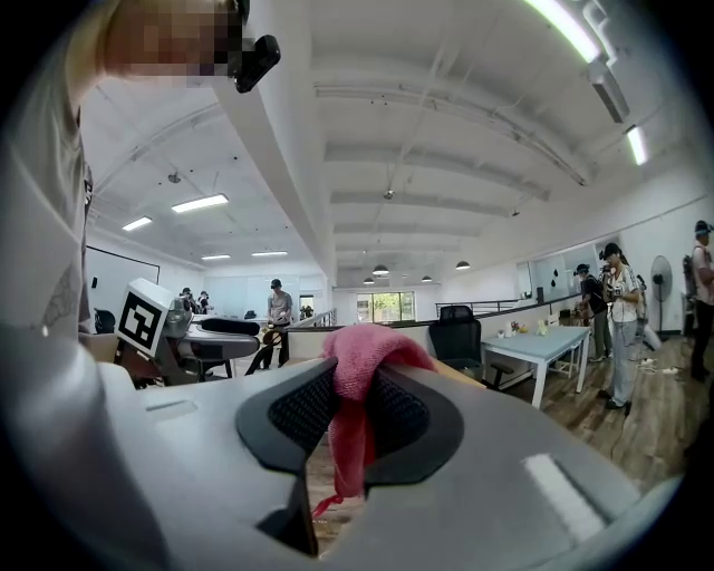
The camera sees the point at (378, 192) at a depth of 3.67 m.
Relative to the camera, the point at (302, 412) sits at a depth of 0.07 m.
From the camera's viewpoint, the closer of the point at (445, 209) and the point at (306, 279) is the point at (445, 209).
Out of the point at (267, 283) and the point at (254, 200), the one further from the camera is the point at (267, 283).
